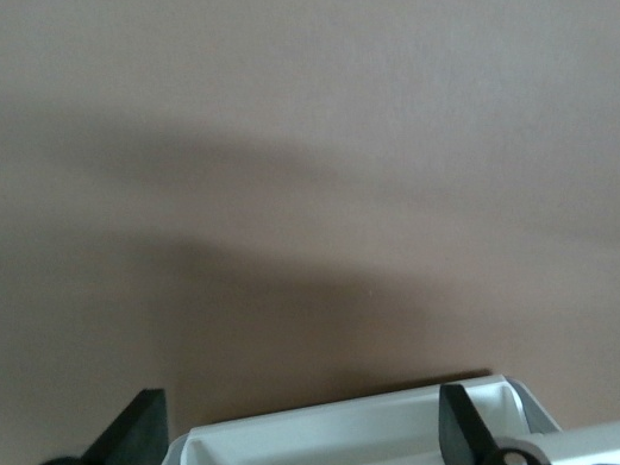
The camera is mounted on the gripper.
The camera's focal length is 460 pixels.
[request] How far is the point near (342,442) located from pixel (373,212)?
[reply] about 7.1 in
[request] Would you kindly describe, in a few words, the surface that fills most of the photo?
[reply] Plain, brownish, with soft shadows
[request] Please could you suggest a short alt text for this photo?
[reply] White container near black gripper fingers
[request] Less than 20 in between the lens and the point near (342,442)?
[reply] yes
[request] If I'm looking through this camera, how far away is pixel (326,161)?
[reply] about 12.6 in
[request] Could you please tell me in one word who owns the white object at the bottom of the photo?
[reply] Unknown
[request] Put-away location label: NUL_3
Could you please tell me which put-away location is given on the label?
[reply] NUL_3
